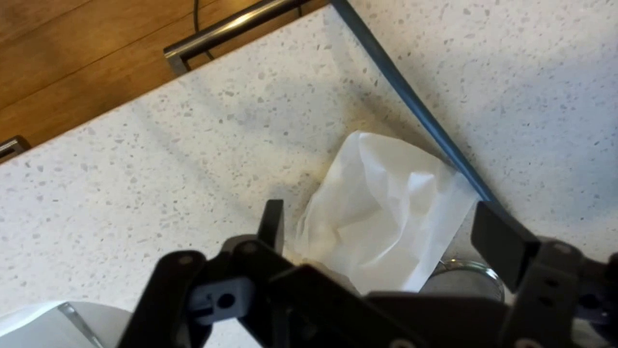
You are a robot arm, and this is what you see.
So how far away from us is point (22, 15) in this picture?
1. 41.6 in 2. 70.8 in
1
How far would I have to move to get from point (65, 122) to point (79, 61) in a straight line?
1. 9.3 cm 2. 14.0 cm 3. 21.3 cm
3
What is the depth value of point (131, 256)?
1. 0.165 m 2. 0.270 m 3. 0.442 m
2
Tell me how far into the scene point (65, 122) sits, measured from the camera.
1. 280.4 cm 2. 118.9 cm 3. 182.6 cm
2
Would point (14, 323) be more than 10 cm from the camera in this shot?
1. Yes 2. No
1
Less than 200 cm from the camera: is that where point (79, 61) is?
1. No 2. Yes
2
